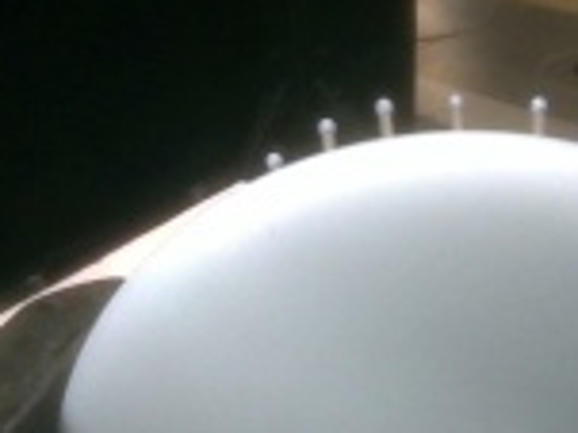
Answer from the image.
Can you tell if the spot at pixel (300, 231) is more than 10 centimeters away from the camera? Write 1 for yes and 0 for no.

0

